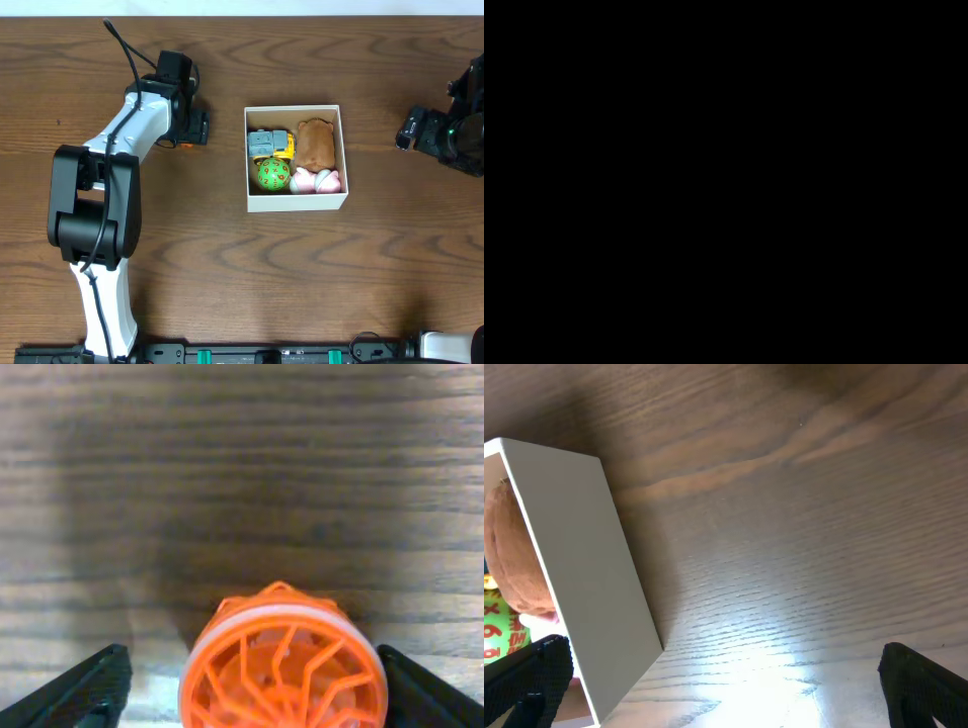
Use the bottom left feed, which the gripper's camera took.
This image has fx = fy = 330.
Need to know: does aligning with the orange spoked round toy located at <284, 674> require a leftward move of the jaws? Answer: no
